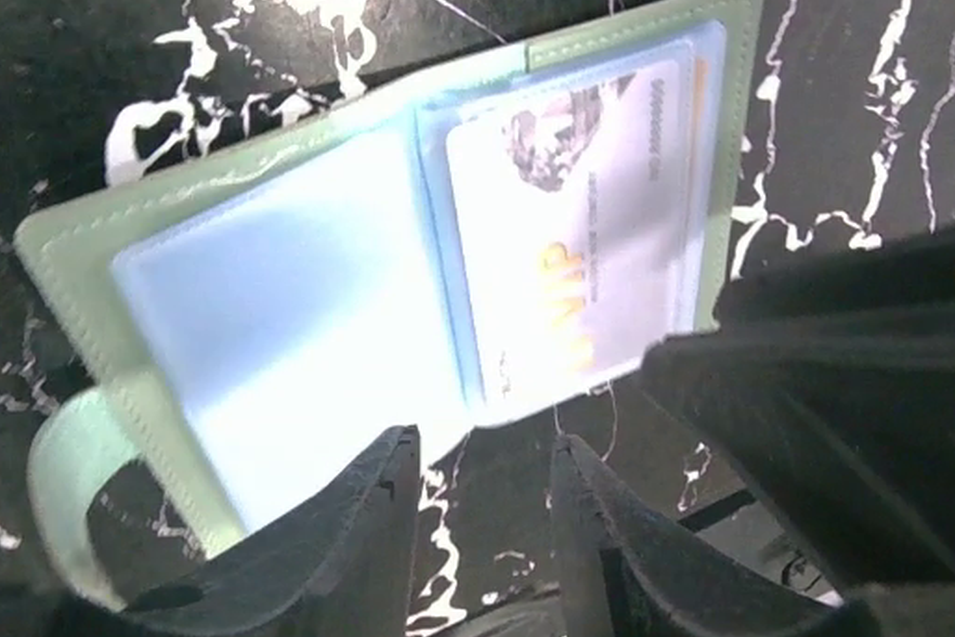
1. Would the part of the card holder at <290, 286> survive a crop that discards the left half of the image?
no
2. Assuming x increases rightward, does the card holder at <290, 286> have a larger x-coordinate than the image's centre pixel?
no
